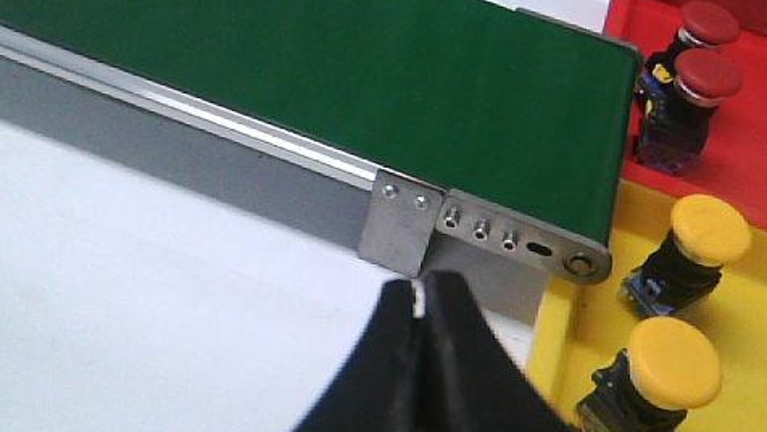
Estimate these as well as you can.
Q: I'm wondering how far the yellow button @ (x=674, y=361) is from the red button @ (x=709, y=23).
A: I'd say 24.0 cm.
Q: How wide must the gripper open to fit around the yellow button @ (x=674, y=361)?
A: The yellow button @ (x=674, y=361): about 3.6 cm.
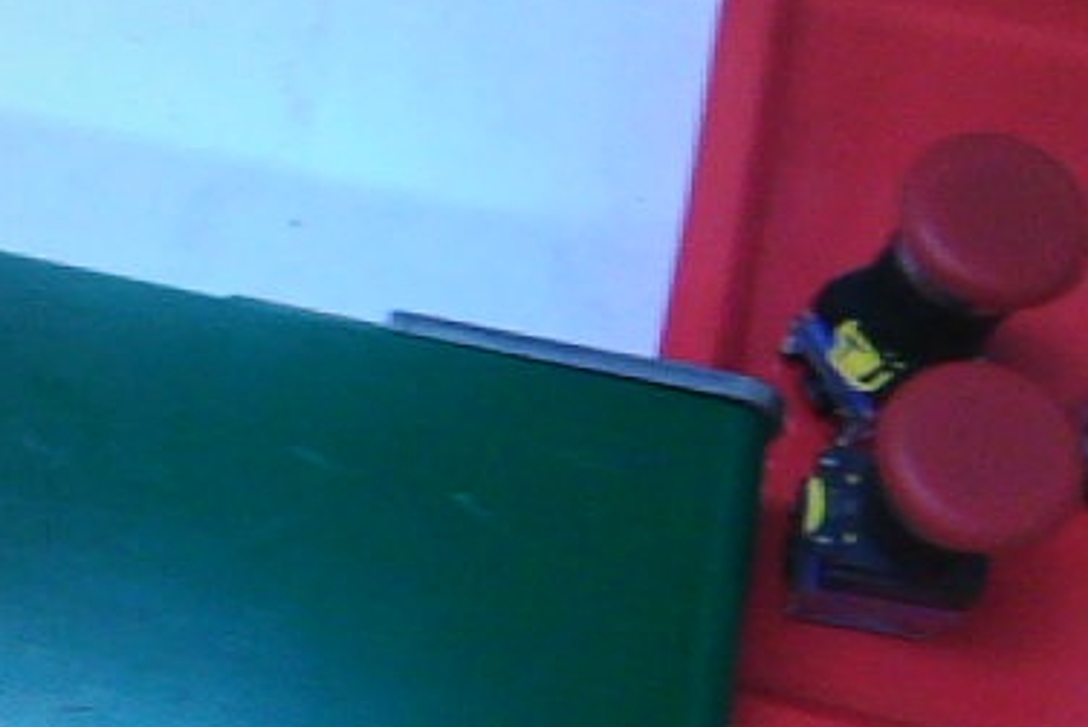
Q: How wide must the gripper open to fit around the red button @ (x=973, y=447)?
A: The red button @ (x=973, y=447): about 3.6 cm.
